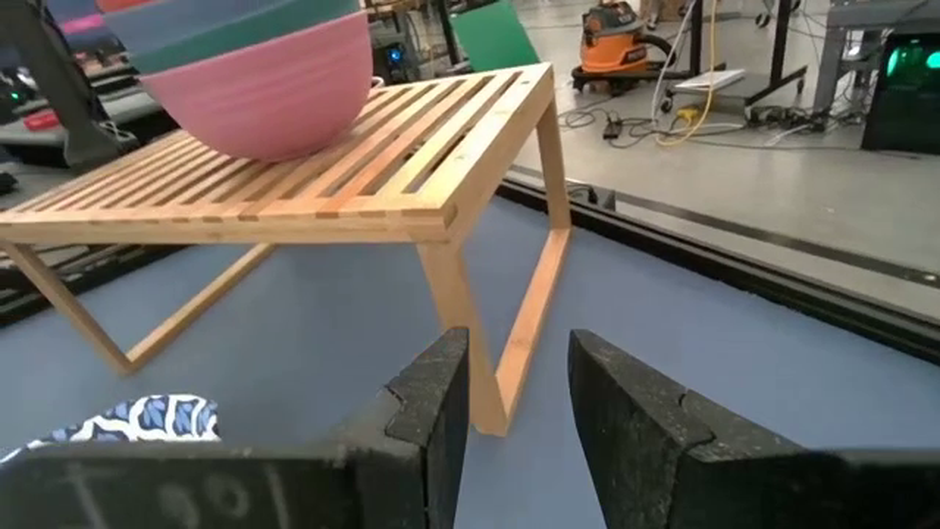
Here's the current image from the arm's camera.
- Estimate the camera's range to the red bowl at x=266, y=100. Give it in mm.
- 275 mm
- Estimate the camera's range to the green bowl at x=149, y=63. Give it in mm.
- 268 mm
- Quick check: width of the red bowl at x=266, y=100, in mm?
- 74 mm
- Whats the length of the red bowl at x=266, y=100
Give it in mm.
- 122 mm
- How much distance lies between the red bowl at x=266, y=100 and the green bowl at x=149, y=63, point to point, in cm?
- 6.8 cm
